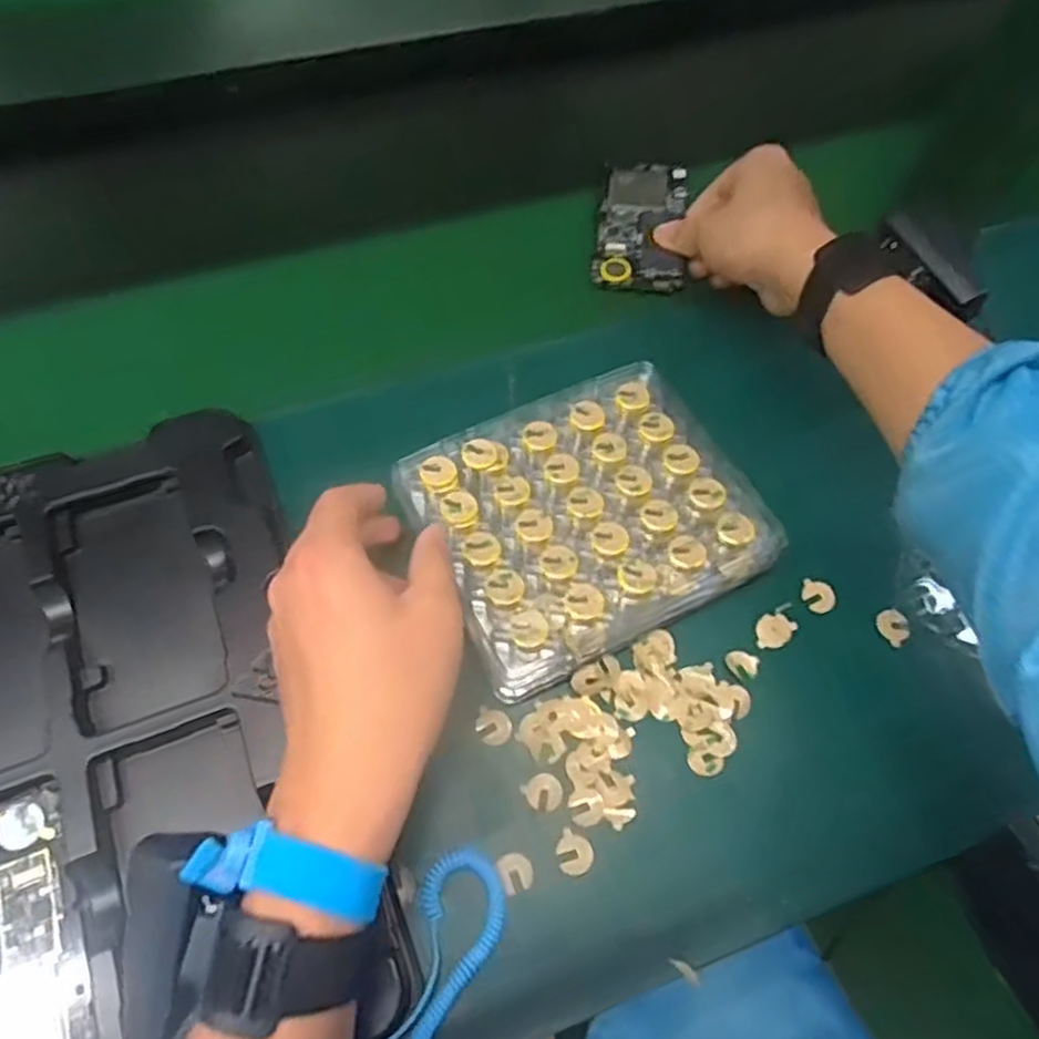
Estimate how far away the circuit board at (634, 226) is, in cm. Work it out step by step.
Opposite edges: (640, 164), (641, 292)
Physical span ≈ 9.5 cm
Apparent span = sqrt((641 - 640)^2 + (292 - 164)^2) = 128 px
Focal length ≈ 750 px
Depth = focal length * physical span / apparent span = 750 * 9.5 / 128 = 55.7 cm
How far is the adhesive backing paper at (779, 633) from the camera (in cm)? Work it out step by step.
Opposite edges: (754, 629), (797, 629)
Physical span ≈ 2.4 cm
Apparent span = 797 - 754 = 43 px
Depth = focal length * physical span / apparent span = 750 * 2.4 / 43 = 41.9 cm
